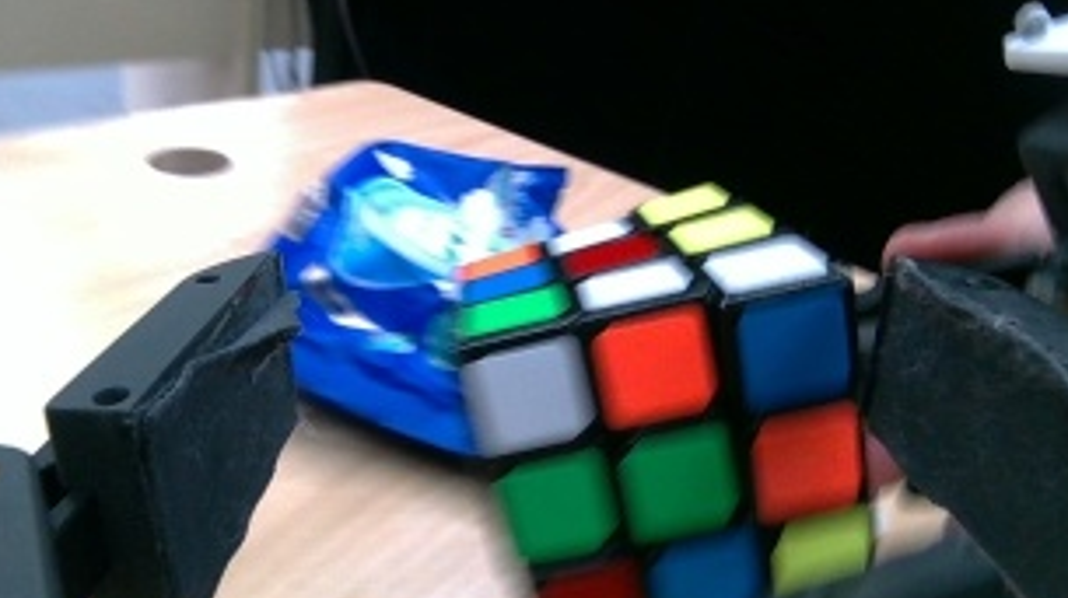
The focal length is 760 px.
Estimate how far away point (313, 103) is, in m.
0.603
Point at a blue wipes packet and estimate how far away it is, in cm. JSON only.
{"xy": [418, 208], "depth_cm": 34.9}
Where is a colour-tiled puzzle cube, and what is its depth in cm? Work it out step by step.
Location: (656, 330)
Opposite edges: (490, 473), (857, 356)
Size in the image = √((857 - 490)² + (473 - 356)²) = 385 px
Physical size ≈ 6.1 cm
Distance from the camera = focal length × physical size / size in the image = 760 × 6.1 / 385 = 12.0 cm
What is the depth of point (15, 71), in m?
1.449
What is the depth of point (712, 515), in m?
0.127
